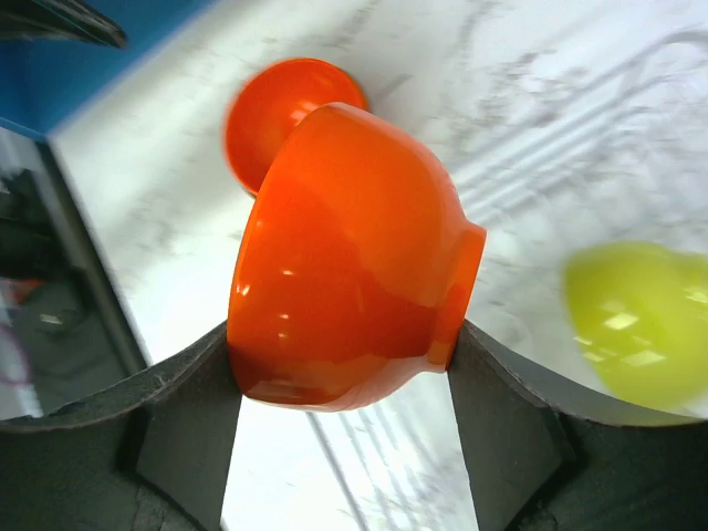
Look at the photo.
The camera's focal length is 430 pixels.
**Question:** If we cropped this photo down to only its left half, would the part of the lime green bowl at (635, 293) still be in it?
[a] no
[b] yes
**Answer:** a

**Question:** If the right half of the photo were blacked out, could you still see the part of the lime green bowl at (635, 293)?
[a] no
[b] yes
**Answer:** a

